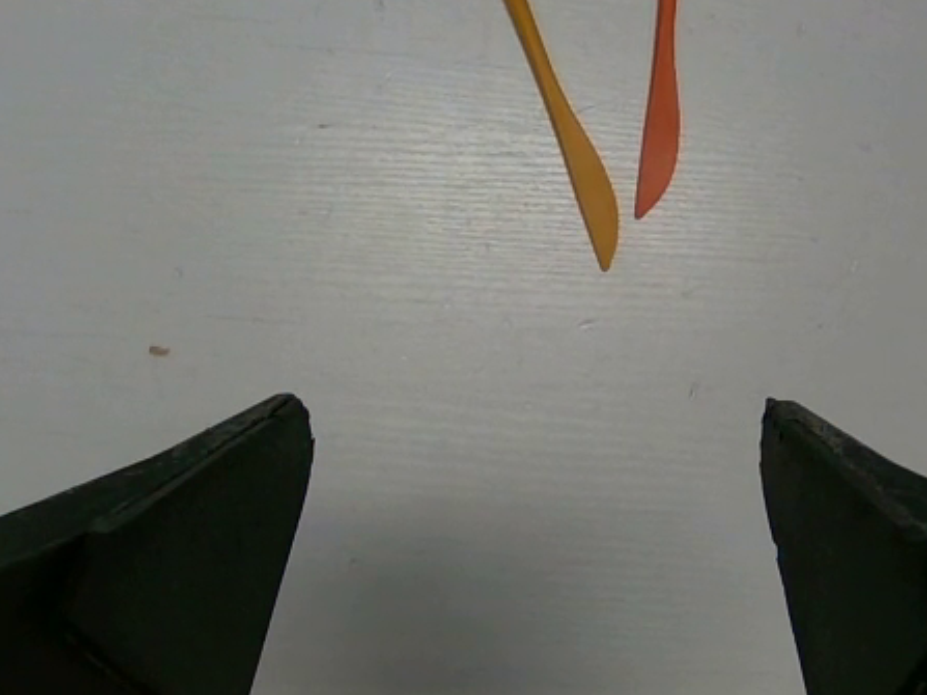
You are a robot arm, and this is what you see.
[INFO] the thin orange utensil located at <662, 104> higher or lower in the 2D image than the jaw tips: higher
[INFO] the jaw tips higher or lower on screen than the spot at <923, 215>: lower
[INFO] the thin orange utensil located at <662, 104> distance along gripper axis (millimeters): 187
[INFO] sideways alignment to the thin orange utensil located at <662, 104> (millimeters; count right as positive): +44
